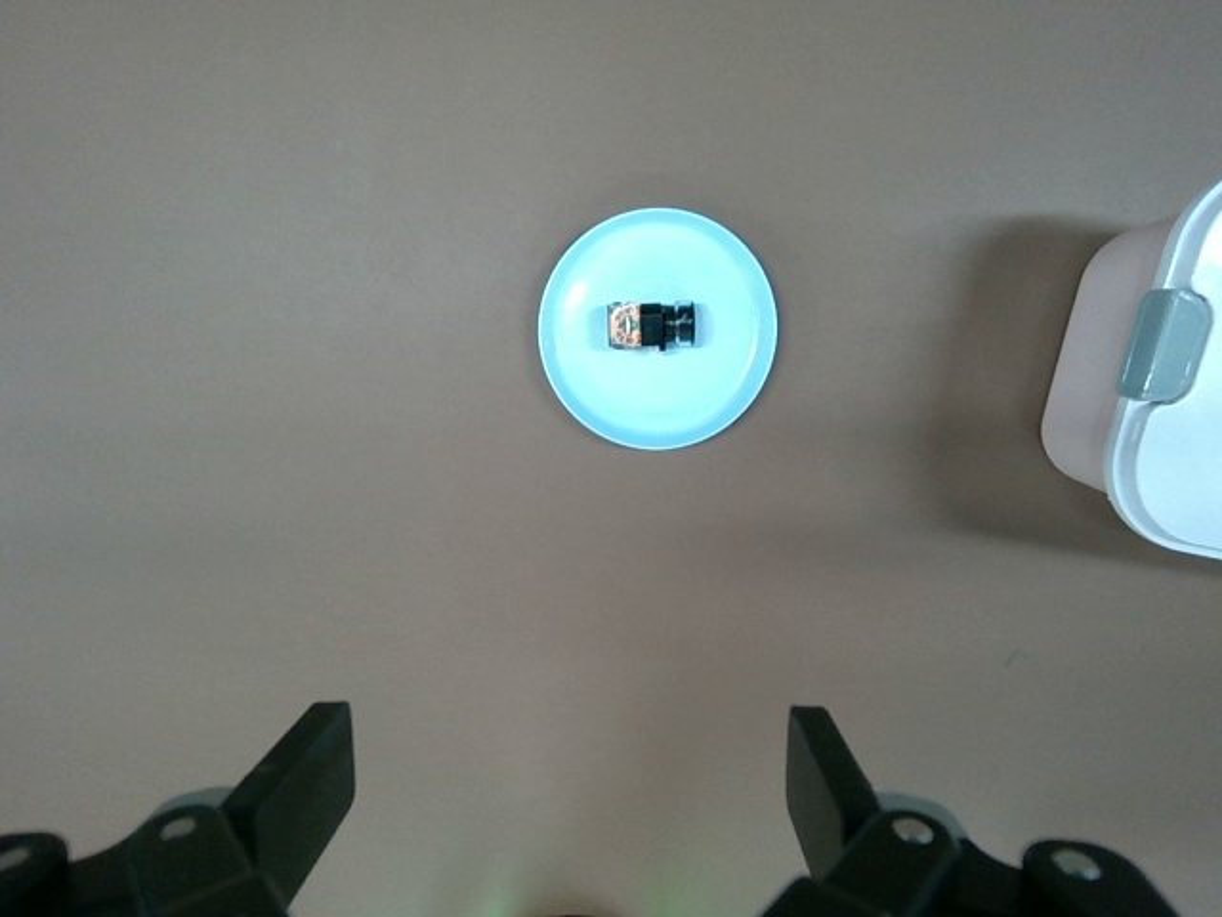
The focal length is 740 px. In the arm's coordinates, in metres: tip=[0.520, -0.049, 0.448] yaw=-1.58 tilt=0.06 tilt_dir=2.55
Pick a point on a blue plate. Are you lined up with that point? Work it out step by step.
Blue plate: at (646, 400)
Spot straight below the gripper: (624, 464)
Offset right in the image ~ 0.019 m
Offset up in the image ~ 0.053 m
Image right, in the arm's axes = (cos(yaw), sin(yaw)) = (cos(-1.58), sin(-1.58)) = (-0.009, -1.000)
Image up, in the arm's axes = (-sin(yaw), cos(yaw)) = (1.000, -0.009)
Move = offset right * image right + offset up * image up = 0.019 * (-0.009, -1.000) + 0.053 * (1.000, -0.009) = (0.053, -0.019) m
Target = tip + move = (0.520, -0.049) + (0.053, -0.019) = (0.573, -0.068) m
Distance to move = sqrt(0.053**2 + (-0.019)**2) = 0.056 m
Lined up (within 0.02 m)? 0.056 >= 0.02, so no
